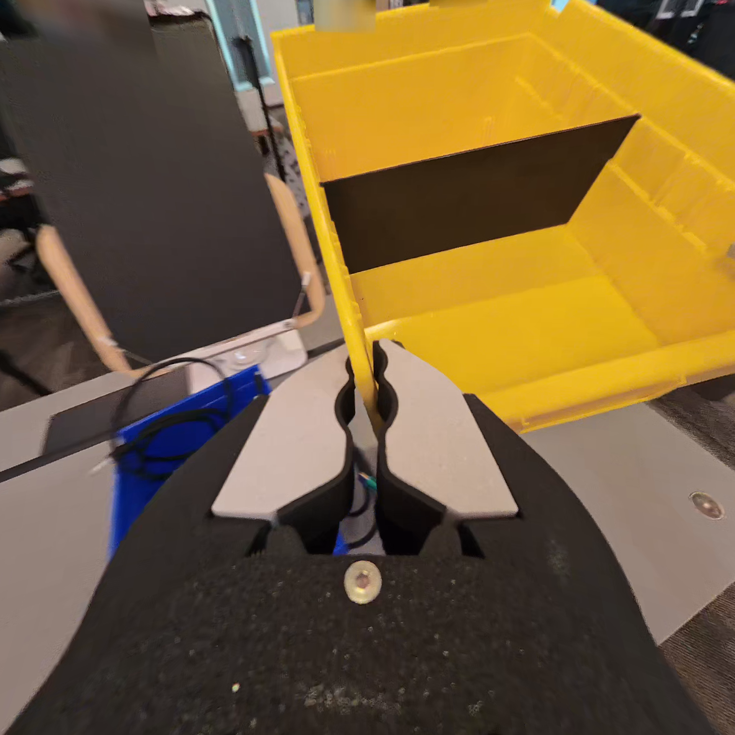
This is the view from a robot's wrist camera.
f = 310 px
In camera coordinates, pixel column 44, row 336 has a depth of 72 in.
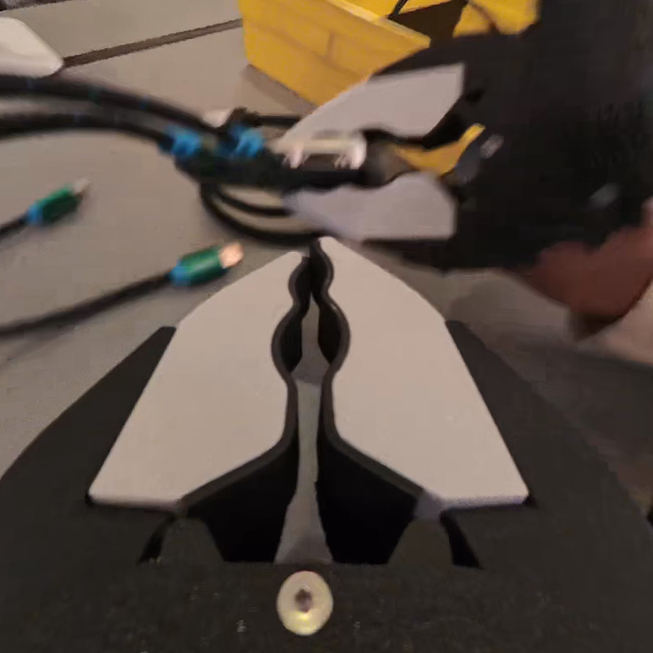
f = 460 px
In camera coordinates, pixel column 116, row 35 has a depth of 19 in.
